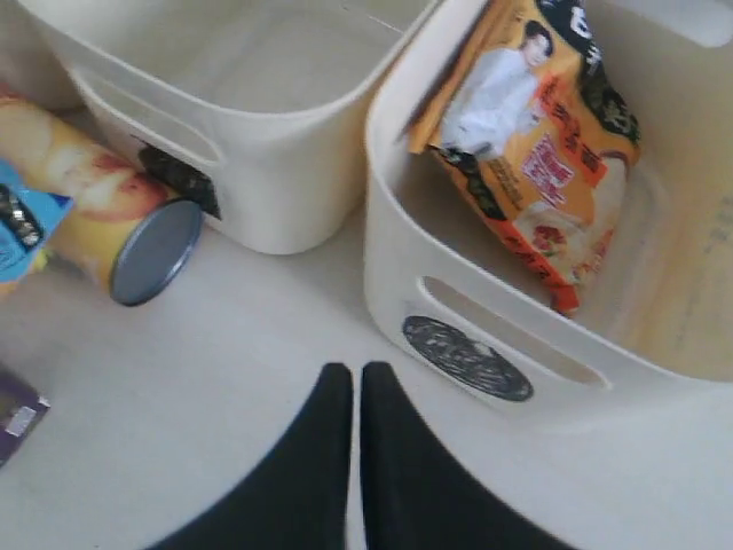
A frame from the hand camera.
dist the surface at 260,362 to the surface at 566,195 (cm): 19.2
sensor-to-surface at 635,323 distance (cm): 33.7
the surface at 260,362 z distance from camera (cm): 31.7
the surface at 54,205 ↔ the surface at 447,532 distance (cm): 23.3
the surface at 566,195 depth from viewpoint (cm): 30.9
